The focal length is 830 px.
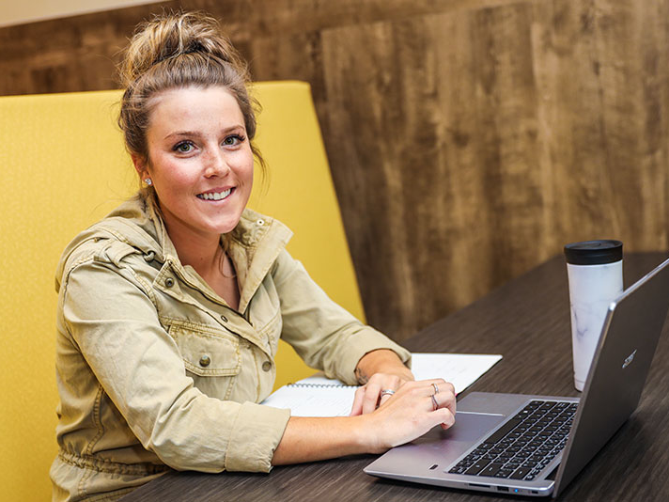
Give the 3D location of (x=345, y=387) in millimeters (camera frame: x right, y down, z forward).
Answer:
(17, 213, 1285)

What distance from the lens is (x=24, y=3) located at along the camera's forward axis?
250 cm

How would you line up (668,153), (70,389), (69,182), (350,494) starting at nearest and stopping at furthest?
(350,494) → (70,389) → (69,182) → (668,153)

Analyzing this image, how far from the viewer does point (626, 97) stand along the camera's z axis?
6.39ft

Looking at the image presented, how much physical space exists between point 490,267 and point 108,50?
4.18 feet

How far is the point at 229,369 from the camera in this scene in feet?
3.82

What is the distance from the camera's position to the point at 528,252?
7.07 ft

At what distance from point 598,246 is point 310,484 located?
47 cm

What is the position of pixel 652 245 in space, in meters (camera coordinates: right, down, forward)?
(0.77, -0.01, 2.00)

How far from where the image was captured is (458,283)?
2256 millimetres

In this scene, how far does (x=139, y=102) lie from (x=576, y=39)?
3.96 ft

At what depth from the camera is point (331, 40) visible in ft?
7.35

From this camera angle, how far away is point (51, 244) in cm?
140

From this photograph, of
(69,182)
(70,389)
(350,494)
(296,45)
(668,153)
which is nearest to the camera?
(350,494)

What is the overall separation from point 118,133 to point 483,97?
37.6 inches

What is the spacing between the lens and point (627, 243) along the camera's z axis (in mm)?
2032

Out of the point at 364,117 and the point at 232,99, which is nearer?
the point at 232,99

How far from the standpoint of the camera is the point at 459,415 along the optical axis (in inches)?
40.6

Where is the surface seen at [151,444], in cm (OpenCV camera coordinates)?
(-21, 22, 94)

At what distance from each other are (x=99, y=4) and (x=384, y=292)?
3.89ft

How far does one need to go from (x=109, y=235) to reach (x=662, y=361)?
0.79m

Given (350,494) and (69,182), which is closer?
(350,494)

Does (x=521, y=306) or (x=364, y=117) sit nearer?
(x=521, y=306)
